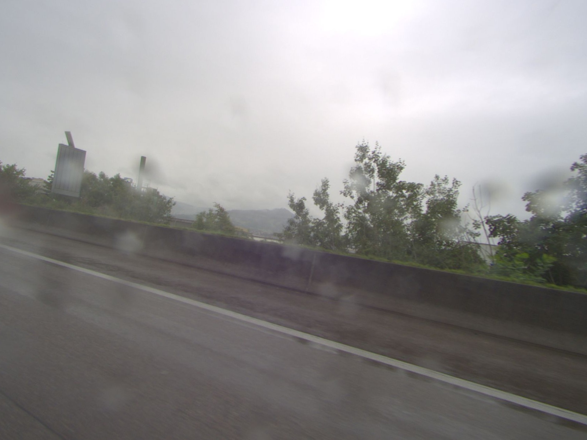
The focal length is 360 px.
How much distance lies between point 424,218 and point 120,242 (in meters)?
13.4

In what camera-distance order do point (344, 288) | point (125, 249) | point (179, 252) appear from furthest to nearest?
point (125, 249)
point (179, 252)
point (344, 288)

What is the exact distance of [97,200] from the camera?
95.2 feet

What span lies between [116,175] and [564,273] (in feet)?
105

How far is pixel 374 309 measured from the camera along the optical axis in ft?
28.5

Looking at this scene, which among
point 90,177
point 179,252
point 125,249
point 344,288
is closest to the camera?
point 344,288

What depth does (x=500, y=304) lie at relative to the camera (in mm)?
7893

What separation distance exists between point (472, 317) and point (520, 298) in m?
0.99

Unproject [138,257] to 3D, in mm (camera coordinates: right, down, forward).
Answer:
(-5535, 1284, 12600)

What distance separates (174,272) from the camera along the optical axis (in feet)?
33.0

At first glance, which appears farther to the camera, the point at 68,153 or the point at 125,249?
the point at 68,153

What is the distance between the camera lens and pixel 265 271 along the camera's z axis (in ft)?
34.7

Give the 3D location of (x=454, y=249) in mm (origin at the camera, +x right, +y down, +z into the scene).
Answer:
(7956, 1432, 18389)

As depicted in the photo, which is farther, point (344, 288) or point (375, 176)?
point (375, 176)

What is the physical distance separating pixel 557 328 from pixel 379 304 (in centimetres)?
347

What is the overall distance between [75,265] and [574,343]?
429 inches

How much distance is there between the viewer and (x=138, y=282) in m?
7.67

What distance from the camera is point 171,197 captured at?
78.7 ft

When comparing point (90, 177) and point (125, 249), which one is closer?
point (125, 249)

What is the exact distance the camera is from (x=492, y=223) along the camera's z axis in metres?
17.4

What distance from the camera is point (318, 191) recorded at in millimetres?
17456

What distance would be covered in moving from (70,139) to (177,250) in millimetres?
10474

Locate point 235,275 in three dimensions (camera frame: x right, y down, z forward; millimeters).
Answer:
(-1771, 1628, 10850)
